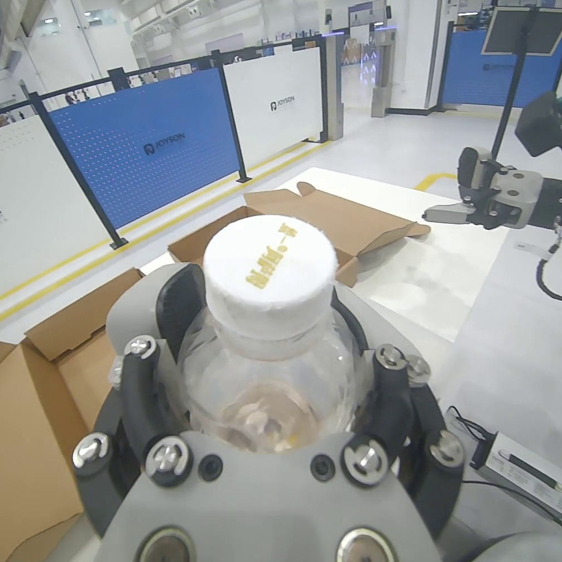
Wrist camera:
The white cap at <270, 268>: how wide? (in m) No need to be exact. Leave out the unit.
0.04
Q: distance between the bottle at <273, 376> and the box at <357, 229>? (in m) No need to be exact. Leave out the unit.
0.53
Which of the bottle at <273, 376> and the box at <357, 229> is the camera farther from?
box
